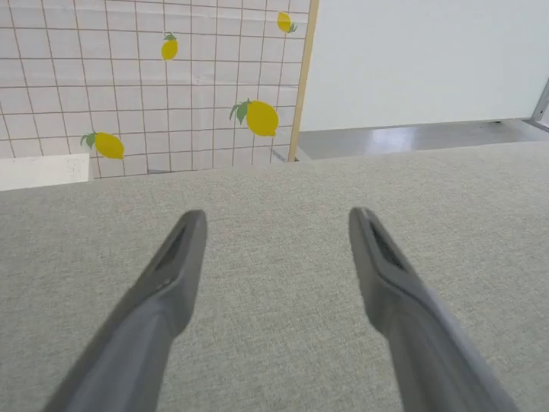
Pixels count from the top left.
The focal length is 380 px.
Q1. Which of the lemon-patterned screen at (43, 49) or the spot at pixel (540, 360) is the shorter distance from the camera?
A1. spot at pixel (540, 360)

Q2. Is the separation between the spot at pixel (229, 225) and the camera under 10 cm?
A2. No

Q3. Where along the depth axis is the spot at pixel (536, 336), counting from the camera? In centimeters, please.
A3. 20.8

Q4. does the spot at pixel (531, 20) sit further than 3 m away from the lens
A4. No

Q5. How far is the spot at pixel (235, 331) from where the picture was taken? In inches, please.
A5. 7.4

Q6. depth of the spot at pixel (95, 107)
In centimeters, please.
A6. 70.9

